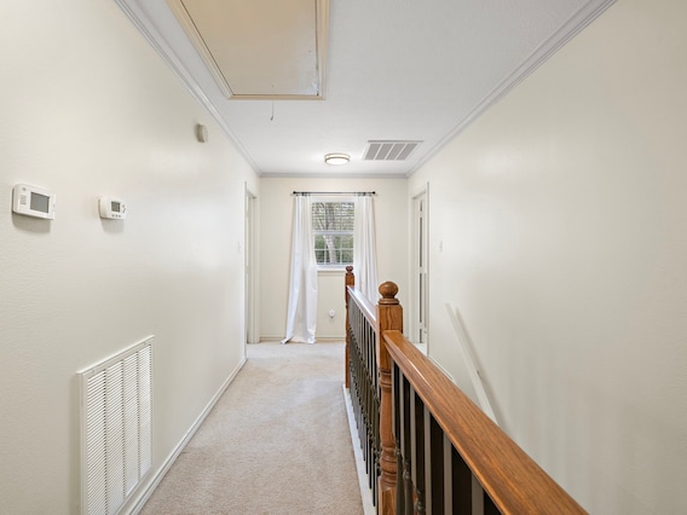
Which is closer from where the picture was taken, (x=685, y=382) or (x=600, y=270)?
(x=685, y=382)

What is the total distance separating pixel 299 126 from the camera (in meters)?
3.24

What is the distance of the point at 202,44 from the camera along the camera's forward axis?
1843 millimetres

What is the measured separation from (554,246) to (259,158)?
3.28 m

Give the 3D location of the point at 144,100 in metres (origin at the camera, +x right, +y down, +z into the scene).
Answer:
(-0.96, -0.75, 1.75)

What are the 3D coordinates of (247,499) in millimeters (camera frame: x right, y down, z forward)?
(-486, 1218, 1855)

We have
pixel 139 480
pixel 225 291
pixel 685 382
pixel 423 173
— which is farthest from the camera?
pixel 423 173

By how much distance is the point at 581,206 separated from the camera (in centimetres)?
185

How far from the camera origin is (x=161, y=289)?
6.38 ft

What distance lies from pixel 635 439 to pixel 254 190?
4253 mm

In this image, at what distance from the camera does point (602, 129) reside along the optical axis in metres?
1.70

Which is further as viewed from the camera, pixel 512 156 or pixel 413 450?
pixel 512 156

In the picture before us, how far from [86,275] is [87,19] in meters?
0.93

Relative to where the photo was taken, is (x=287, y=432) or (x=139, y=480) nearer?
(x=139, y=480)

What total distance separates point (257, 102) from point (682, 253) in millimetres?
2510

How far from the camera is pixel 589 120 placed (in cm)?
178

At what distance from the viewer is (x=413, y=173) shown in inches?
201

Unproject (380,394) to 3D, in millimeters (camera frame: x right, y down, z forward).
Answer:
(151, 572, 1566)

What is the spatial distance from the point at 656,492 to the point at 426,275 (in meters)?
3.44

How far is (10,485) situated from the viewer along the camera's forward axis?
0.99 metres

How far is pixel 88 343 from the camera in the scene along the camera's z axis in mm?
1329

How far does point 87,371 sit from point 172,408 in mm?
916

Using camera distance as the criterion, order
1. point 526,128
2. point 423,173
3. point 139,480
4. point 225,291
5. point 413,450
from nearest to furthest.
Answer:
point 413,450 → point 139,480 → point 526,128 → point 225,291 → point 423,173
